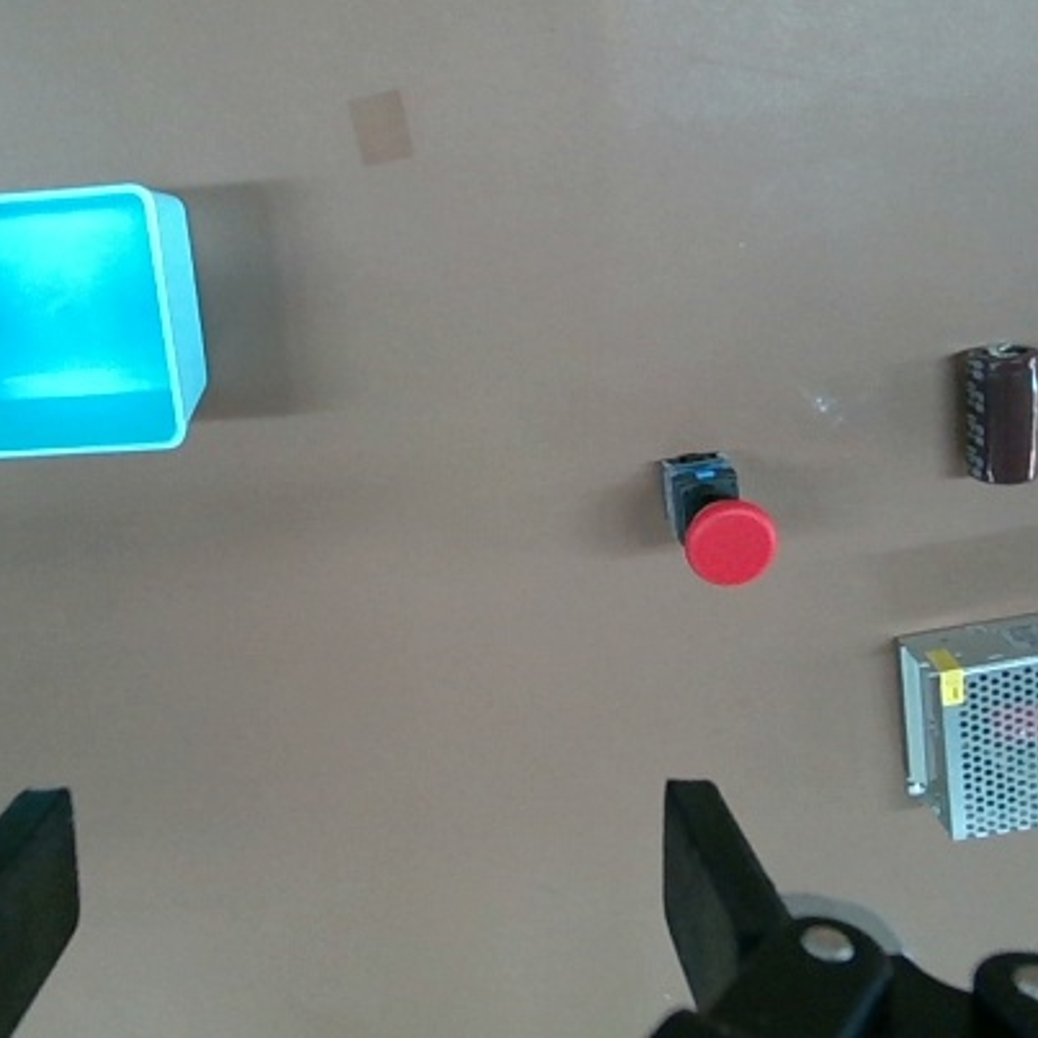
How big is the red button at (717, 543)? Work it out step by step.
Real size ~ 3.9 cm
Edge pixels: (683, 543), (776, 543)
Size in the image = 776 - 683 = 93 px
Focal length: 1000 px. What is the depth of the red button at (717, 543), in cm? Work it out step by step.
Depth = focal length * real size / size in the image = 1000 * 3.9 / 93 = 41.9 cm
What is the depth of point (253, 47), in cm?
43.9
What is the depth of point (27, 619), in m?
0.519
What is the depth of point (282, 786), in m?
0.543
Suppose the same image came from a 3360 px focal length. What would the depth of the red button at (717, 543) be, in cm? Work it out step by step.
Depth = focal length * real size / size in the image = 3360 * 3.9 / 93 = 140.9 cm
